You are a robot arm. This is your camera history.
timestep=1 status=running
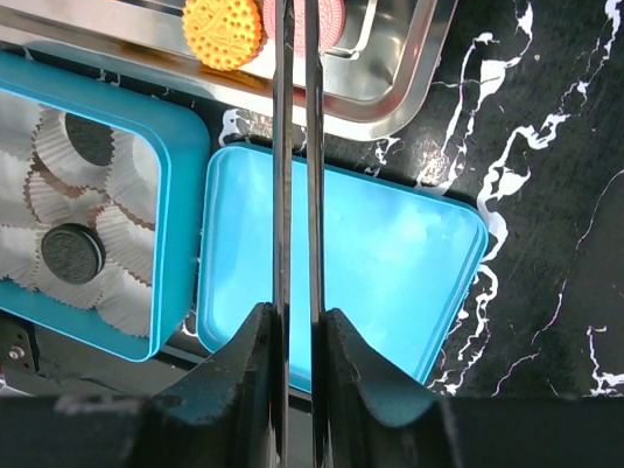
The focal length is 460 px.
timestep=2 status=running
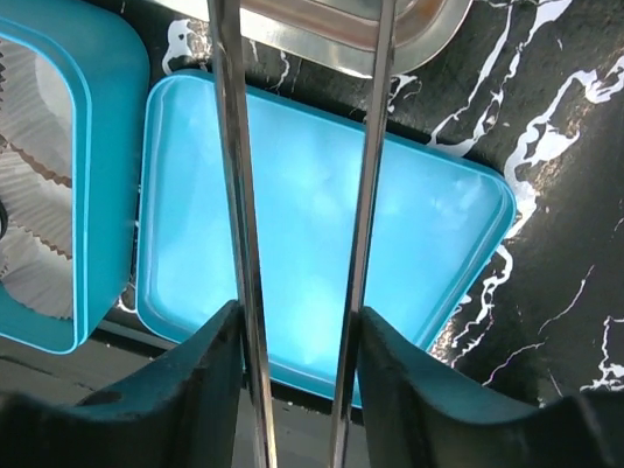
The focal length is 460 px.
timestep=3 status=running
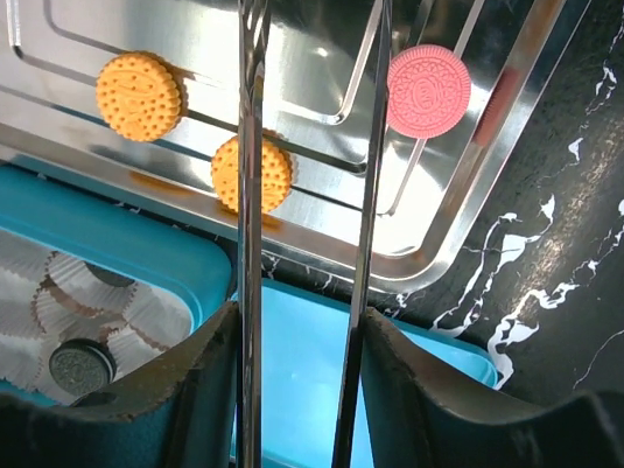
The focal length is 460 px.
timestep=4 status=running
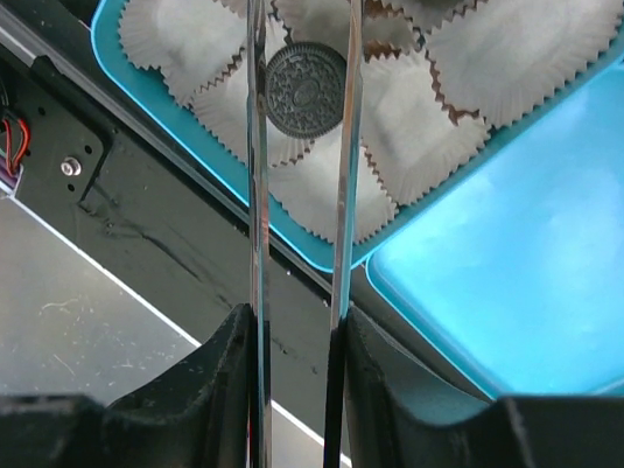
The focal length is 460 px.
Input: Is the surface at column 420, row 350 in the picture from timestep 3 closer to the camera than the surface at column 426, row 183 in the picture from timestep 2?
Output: yep
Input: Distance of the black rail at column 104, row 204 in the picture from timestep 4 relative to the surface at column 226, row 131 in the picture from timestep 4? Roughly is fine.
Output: roughly 145mm
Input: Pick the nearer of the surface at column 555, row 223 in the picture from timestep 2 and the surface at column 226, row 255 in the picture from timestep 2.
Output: the surface at column 555, row 223 in the picture from timestep 2
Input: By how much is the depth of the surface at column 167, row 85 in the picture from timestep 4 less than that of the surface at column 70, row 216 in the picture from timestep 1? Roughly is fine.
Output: 79mm
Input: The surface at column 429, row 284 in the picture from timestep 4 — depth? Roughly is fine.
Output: roughly 307mm
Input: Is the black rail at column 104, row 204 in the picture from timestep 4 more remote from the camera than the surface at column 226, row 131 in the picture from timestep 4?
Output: yep
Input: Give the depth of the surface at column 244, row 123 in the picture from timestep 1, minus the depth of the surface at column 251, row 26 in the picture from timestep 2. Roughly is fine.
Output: 102mm
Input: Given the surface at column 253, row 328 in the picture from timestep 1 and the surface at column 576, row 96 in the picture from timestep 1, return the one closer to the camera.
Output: the surface at column 253, row 328 in the picture from timestep 1
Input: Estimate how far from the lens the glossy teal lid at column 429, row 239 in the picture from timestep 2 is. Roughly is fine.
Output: roughly 247mm
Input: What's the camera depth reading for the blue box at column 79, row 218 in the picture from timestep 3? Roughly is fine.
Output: roughly 279mm
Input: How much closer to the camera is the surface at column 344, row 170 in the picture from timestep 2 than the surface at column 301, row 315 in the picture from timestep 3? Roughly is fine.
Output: 80mm
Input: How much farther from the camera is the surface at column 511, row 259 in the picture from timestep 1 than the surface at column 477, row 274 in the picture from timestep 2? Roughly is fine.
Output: 50mm
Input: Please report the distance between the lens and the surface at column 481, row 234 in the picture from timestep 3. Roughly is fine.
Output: roughly 266mm
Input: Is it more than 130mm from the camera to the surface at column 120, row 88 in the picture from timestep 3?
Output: yep
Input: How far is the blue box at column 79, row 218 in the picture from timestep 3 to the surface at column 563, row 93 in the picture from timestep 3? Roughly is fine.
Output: roughly 278mm
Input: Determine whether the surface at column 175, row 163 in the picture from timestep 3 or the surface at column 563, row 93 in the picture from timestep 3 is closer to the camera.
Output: the surface at column 563, row 93 in the picture from timestep 3
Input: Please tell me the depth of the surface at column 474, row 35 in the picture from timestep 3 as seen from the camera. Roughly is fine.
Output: roughly 222mm
